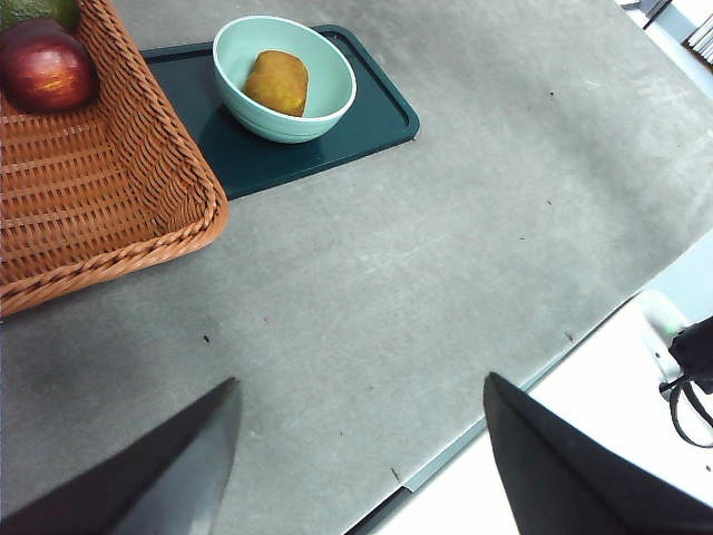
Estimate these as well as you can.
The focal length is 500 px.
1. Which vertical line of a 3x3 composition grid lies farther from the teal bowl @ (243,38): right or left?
right
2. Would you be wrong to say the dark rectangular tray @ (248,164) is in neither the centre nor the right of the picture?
no
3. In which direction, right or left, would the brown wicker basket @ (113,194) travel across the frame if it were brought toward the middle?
right
